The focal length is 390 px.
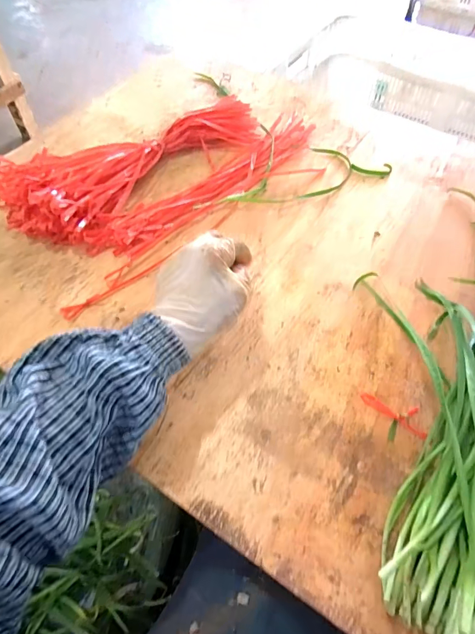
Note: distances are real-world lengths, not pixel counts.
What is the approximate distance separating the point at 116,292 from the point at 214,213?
15.4cm

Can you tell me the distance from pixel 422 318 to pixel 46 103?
68.56 inches

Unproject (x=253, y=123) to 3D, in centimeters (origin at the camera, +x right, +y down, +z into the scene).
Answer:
(2.3, -27.0, 55.8)

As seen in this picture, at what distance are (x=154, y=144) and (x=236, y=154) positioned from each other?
109 millimetres

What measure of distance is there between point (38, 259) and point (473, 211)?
1.703 feet

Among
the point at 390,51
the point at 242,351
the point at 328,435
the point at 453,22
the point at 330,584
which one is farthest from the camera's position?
the point at 453,22

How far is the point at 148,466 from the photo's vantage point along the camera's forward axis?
31.8 cm

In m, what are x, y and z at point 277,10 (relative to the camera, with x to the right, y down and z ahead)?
(0.199, -1.486, 1.951)

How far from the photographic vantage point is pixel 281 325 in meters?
0.392

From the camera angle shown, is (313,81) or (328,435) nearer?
(328,435)

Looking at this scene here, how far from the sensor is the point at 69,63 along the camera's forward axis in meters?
1.716

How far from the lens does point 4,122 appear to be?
168.8 centimetres

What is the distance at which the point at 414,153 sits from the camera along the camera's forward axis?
1.803 ft

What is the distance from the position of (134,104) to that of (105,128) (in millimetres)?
70

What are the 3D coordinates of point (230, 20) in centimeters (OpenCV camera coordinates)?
(-3.2, -143.8, 195.7)

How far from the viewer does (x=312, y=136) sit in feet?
1.850

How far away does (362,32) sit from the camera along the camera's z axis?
0.925m

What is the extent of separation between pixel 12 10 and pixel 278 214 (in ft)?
8.194

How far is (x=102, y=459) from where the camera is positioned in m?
0.289

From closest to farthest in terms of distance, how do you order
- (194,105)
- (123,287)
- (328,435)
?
(328,435) < (123,287) < (194,105)

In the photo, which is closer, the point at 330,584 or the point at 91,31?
the point at 330,584

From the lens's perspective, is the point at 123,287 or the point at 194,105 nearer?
the point at 123,287

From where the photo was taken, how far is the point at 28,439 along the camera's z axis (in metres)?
0.223
